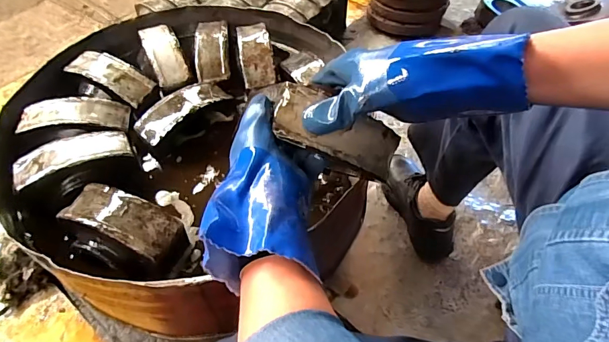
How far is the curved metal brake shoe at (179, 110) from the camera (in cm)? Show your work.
Edge pixels: (138, 134), (217, 85)
True span across the line of sight ~ 15.4 cm
Span in pixels = sqrt((217 - 138)**2 + (134 - 85)**2) = 93 px
Focal length ~ 400 px
Depth = focal length * true span / span in pixels = 400 * 15.4 / 93 = 66.2 cm
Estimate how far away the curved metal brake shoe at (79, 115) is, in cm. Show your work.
Edge pixels: (21, 115), (130, 112)
True span across the line of sight ~ 17.5 cm
Span in pixels = sqrt((130 - 21)**2 + (115 - 112)**2) = 109 px
Depth = focal length * true span / span in pixels = 400 * 17.5 / 109 = 64.2 cm
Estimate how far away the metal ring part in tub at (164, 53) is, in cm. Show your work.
Edge pixels: (153, 27), (178, 87)
True span across the line of sight ~ 12.1 cm
Span in pixels = sqrt((178 - 153)**2 + (87 - 27)**2) = 65 px
Depth = focal length * true span / span in pixels = 400 * 12.1 / 65 = 74.5 cm
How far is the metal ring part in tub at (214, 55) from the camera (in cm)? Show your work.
Edge pixels: (210, 21), (213, 82)
True span across the line of sight ~ 11.2 cm
Span in pixels = sqrt((213 - 210)**2 + (82 - 21)**2) = 61 px
Depth = focal length * true span / span in pixels = 400 * 11.2 / 61 = 73.4 cm
